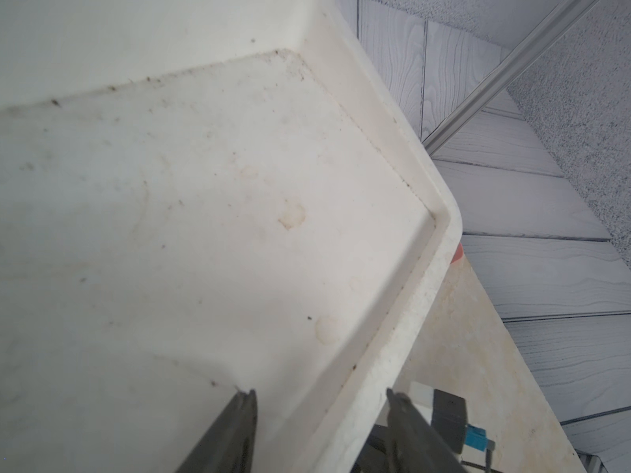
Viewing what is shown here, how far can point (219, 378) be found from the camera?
0.098 metres

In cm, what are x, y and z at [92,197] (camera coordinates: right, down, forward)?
(-8.1, -1.3, 9.6)

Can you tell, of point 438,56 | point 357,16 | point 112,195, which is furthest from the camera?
point 438,56

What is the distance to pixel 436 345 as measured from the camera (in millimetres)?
469

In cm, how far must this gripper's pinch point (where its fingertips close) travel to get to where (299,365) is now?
2.3

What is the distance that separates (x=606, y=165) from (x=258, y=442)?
0.659 m

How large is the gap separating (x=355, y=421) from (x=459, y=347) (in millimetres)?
478

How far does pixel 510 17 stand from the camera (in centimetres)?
42.9

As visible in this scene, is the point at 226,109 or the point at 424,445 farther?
the point at 226,109

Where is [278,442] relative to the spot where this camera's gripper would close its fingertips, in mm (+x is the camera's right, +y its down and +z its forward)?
(-13, 21, 8)

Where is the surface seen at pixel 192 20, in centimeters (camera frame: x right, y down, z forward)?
(-5.7, -9.4, 12.7)

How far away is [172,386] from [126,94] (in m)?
0.112

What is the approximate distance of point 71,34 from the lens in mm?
99

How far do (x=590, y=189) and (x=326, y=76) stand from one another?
570 mm

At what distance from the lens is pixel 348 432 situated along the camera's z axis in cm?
10.3

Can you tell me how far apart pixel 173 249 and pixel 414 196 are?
158 mm

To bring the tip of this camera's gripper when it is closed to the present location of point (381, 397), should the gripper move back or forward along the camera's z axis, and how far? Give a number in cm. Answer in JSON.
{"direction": "forward", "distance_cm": 2.4}

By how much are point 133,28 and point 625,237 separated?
2.299 feet

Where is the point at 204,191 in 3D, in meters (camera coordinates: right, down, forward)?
(-0.049, -0.018, 0.118)

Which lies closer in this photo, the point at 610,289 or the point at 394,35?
the point at 394,35

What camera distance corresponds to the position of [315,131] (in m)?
0.164

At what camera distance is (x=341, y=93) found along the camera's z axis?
17.9 centimetres

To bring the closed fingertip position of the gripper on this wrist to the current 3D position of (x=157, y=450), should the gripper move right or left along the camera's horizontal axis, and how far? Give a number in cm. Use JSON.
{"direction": "left", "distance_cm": 5.1}

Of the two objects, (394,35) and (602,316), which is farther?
(602,316)

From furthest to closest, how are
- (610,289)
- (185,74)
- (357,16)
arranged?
(610,289) > (357,16) > (185,74)

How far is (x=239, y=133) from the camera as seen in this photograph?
0.447ft

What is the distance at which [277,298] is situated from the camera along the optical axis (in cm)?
12.0
